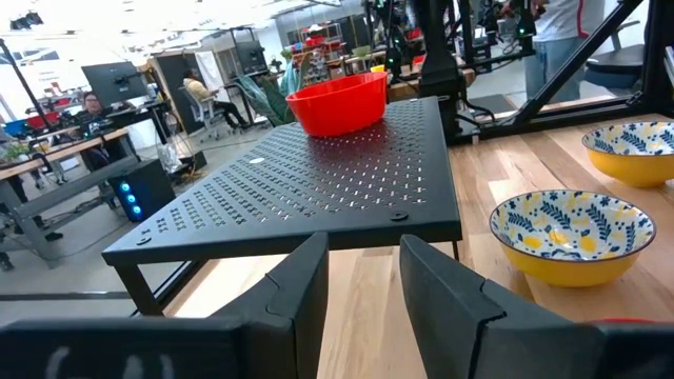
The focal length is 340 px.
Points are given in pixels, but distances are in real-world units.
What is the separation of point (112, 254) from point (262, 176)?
0.414 ft

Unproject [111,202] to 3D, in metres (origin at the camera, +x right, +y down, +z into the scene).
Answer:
(-2.496, 0.105, 3.690)

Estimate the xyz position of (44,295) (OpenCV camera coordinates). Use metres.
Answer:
(-2.253, 0.781, 2.575)

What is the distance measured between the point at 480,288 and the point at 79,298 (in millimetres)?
3107

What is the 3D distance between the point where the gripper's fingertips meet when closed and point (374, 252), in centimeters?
32.4

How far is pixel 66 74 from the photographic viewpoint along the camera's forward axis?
3.908m

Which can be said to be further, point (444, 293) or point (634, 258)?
point (634, 258)

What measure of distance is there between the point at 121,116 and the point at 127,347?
13.220 ft

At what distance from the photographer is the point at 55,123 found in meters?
3.032

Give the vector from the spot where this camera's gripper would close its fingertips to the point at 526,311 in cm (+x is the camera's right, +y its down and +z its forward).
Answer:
(2.4, 0.2, -4.8)

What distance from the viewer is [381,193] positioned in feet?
0.695

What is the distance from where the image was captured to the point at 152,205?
3421 millimetres

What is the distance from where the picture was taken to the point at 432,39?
24.82 inches

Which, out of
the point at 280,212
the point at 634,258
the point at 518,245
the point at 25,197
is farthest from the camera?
the point at 25,197

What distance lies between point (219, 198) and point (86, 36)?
197.84 inches

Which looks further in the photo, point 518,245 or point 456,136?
point 456,136

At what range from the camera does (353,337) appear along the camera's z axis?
0.312 meters

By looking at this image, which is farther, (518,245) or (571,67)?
(571,67)

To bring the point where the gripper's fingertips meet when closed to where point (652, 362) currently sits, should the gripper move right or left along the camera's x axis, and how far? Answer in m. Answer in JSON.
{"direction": "right", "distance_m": 0.023}

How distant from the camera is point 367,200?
0.678 ft

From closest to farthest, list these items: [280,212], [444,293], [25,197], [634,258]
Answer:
[444,293] → [280,212] → [634,258] → [25,197]

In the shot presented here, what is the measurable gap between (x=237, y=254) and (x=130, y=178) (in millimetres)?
3667

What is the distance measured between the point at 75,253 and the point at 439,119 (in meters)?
3.892

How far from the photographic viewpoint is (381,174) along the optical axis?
243 mm

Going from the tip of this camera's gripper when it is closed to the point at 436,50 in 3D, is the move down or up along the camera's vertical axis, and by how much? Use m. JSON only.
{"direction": "up", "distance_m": 0.287}

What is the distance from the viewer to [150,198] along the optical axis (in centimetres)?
341.3

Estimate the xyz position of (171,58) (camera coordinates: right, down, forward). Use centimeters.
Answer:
(-202.3, -161.5, 405.8)
